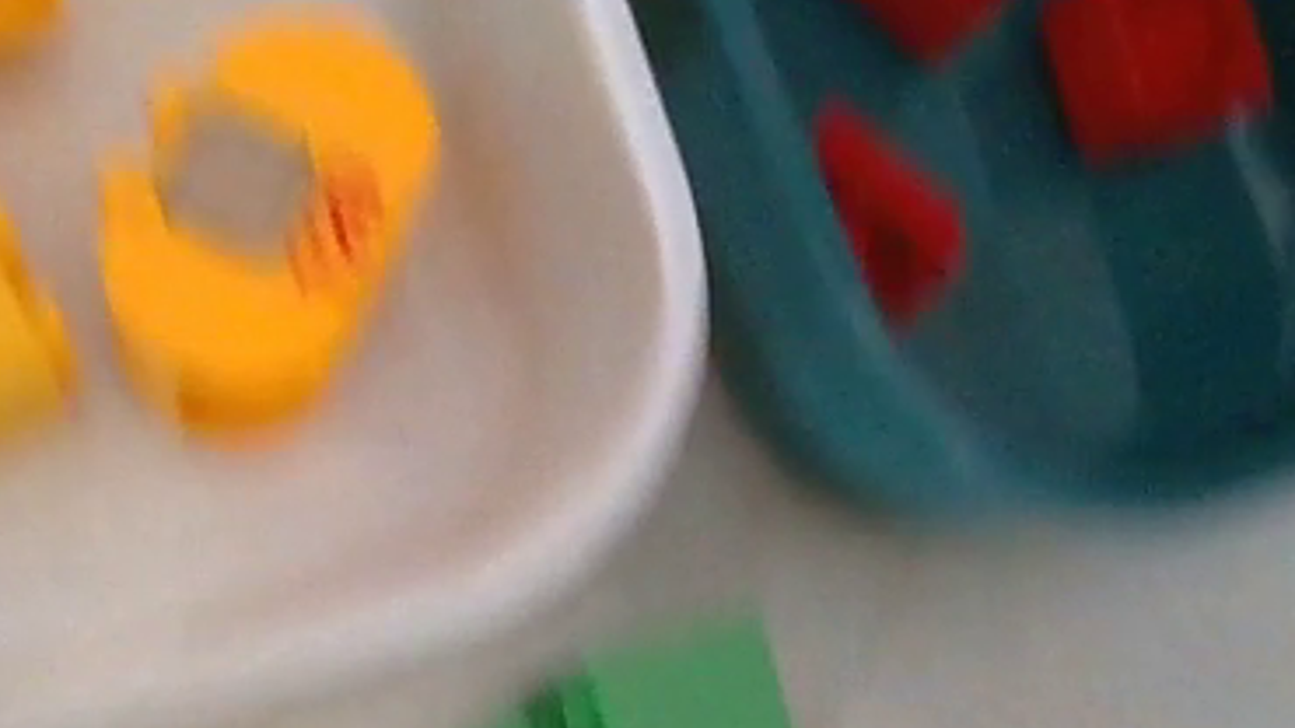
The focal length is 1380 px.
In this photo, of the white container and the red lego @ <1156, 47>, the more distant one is the red lego.
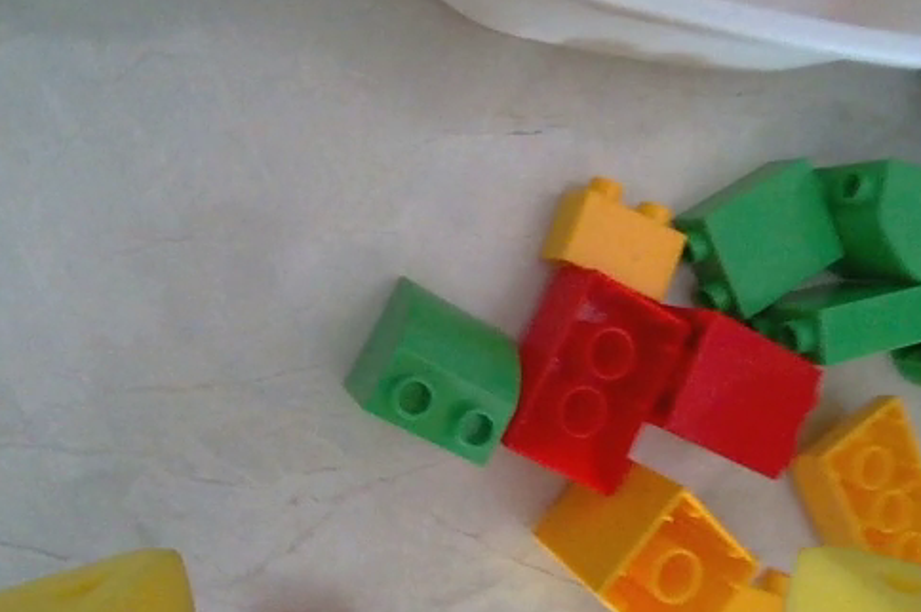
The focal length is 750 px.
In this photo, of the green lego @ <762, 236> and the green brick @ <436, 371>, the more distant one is the green lego.
